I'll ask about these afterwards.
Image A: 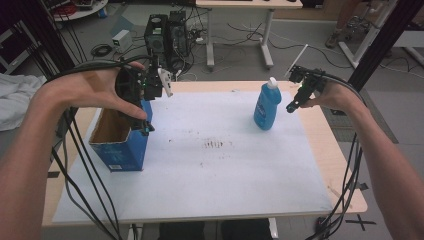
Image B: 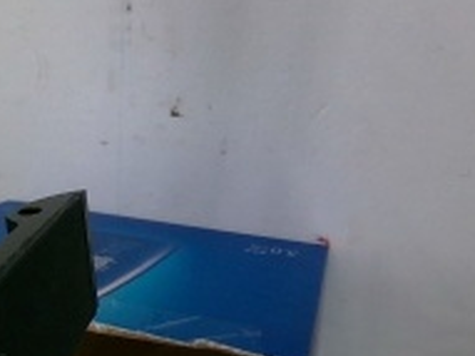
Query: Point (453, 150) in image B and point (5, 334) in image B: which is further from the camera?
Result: Point (453, 150) in image B
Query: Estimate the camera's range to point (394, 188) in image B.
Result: 0.356 m
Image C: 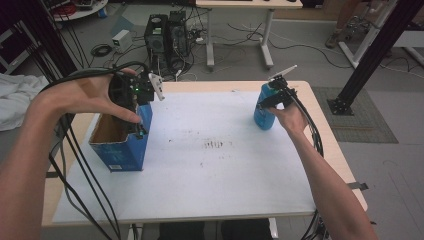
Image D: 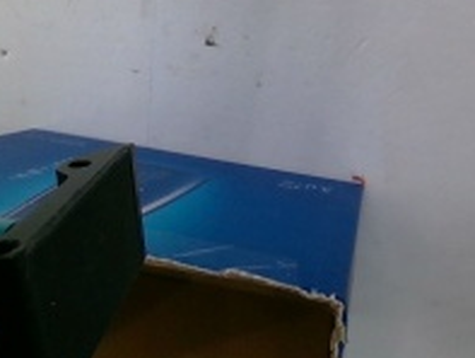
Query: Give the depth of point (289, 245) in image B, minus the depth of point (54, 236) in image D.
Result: 0.289 m
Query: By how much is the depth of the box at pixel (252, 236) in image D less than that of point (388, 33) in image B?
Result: 0.098 m
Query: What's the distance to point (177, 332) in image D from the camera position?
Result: 0.336 m
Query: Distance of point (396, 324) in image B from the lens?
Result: 0.371 m
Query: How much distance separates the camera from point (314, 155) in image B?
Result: 0.364 m
